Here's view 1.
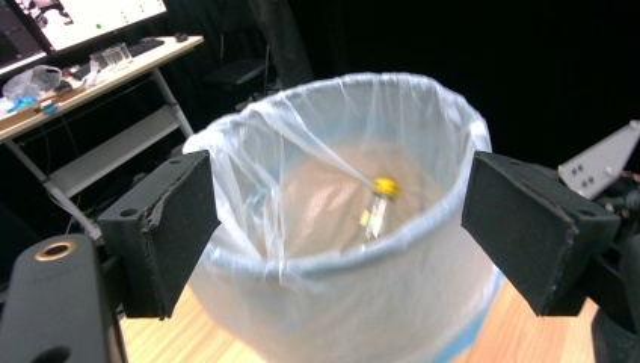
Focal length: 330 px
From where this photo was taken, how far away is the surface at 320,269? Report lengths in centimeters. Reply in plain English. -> Relative to the camera, the surface at 320,269 sits at a depth of 17.0cm.
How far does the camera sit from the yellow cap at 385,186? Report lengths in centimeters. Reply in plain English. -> From the viewpoint of this photo, the yellow cap at 385,186 is 35.4cm away.
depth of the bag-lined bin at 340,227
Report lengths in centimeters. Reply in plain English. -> Along the camera's viewing axis, the bag-lined bin at 340,227 is 36.3cm out.
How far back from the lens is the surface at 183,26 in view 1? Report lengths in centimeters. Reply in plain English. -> The z-distance from the camera to the surface at 183,26 in view 1 is 196.3cm.
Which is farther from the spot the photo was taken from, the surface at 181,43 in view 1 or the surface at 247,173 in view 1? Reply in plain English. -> As for the surface at 181,43 in view 1 and the surface at 247,173 in view 1, the farther away is the surface at 181,43 in view 1.
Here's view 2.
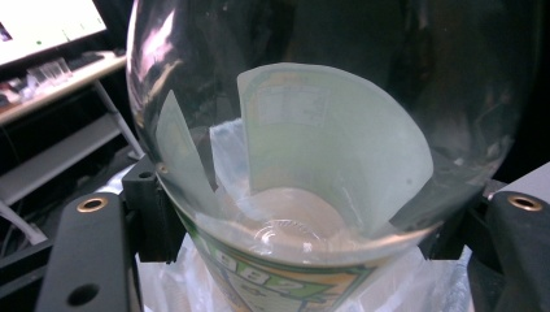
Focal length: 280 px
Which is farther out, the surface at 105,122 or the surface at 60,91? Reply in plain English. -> In terms of distance to the camera, between the surface at 105,122 and the surface at 60,91 the larger belongs to the surface at 105,122.
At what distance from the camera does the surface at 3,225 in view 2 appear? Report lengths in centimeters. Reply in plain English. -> The camera sees the surface at 3,225 in view 2 at a depth of 142.5cm.
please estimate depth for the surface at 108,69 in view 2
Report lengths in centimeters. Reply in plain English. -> The surface at 108,69 in view 2 lies at roughly 136.0cm from the camera.
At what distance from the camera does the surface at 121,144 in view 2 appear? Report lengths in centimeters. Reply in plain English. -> Along the camera's viewing axis, the surface at 121,144 in view 2 is 190.1cm out.
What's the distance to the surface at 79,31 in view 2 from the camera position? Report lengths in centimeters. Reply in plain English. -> The surface at 79,31 in view 2 appears at a camera distance of 165.6cm.
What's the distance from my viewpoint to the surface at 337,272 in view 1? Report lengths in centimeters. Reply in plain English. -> In camera coordinates, the surface at 337,272 in view 1 has a depth of 17.1cm.
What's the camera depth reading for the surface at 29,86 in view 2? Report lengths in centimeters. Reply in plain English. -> The distance from the camera to the surface at 29,86 in view 2 is 123.8cm.
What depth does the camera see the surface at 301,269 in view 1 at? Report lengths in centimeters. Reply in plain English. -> The surface at 301,269 in view 1 appears at a camera distance of 17.1cm.
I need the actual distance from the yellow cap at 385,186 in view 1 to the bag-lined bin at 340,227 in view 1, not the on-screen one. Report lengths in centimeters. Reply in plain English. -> distance from the yellow cap at 385,186 in view 1 to the bag-lined bin at 340,227 in view 1 is roughly 6.7cm
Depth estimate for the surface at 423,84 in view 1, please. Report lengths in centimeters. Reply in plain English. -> Looking through the camera, the surface at 423,84 in view 1 is about 29.7cm away.
